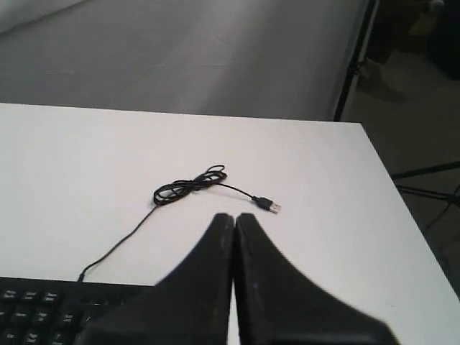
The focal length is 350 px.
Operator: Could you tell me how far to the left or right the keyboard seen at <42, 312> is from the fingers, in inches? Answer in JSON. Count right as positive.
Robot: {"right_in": -6.6}
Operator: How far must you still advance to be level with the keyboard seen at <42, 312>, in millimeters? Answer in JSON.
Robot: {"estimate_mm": 153}
